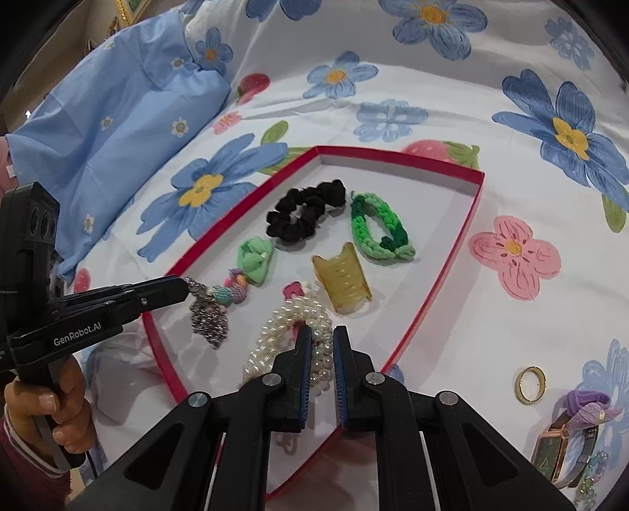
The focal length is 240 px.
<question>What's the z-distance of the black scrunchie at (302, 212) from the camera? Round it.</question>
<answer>0.22 m</answer>
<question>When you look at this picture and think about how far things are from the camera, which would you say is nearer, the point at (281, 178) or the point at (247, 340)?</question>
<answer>the point at (247, 340)</answer>
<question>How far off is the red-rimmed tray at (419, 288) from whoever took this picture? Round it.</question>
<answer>0.15 m</answer>
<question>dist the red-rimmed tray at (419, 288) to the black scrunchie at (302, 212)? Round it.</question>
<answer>0.12 m</answer>
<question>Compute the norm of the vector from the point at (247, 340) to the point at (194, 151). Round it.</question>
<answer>0.46 m</answer>
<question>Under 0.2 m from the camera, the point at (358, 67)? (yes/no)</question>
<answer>no</answer>
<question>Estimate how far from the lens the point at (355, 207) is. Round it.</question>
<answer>0.21 m</answer>
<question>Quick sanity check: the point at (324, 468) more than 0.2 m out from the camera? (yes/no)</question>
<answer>no</answer>
